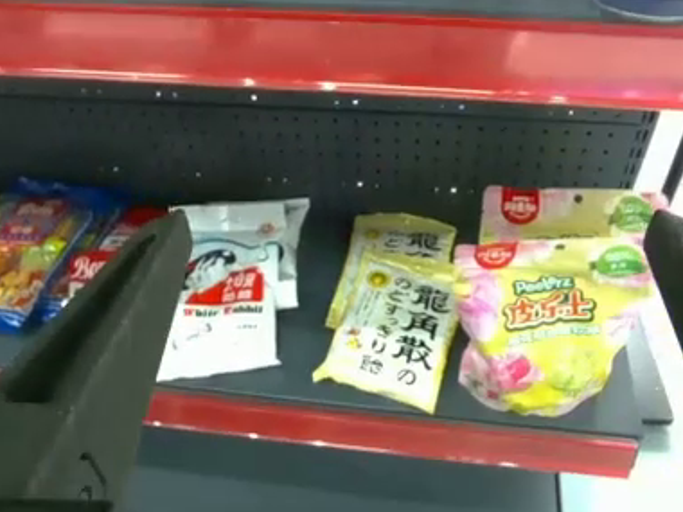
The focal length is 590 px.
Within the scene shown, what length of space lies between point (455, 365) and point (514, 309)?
138 millimetres

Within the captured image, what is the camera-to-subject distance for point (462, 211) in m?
0.774

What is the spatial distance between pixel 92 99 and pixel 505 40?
607mm

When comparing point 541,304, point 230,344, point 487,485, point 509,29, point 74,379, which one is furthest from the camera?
point 487,485

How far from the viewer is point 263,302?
2.205 ft

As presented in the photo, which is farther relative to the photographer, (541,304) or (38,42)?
(541,304)

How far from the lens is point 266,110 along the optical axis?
0.715m

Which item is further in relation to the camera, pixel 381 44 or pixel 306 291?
pixel 306 291

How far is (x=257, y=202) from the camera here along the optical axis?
0.748 m

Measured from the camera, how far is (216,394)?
0.630 metres

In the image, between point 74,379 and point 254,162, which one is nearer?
point 74,379

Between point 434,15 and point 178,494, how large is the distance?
0.899 metres

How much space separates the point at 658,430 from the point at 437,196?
2.210 feet

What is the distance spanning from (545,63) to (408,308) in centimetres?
40.6

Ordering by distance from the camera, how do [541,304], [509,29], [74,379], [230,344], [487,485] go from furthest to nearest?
[487,485]
[230,344]
[541,304]
[509,29]
[74,379]

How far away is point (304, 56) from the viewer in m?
0.308

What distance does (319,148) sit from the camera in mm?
740

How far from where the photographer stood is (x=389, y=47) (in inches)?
11.78

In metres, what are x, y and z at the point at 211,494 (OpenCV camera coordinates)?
(-0.208, 0.386, 0.964)

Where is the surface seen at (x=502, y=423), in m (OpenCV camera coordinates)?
(0.164, 0.170, 0.593)

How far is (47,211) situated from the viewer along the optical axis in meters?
0.804

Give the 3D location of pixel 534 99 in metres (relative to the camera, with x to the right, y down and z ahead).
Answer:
(0.100, -0.080, 0.298)

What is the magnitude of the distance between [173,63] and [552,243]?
323 millimetres
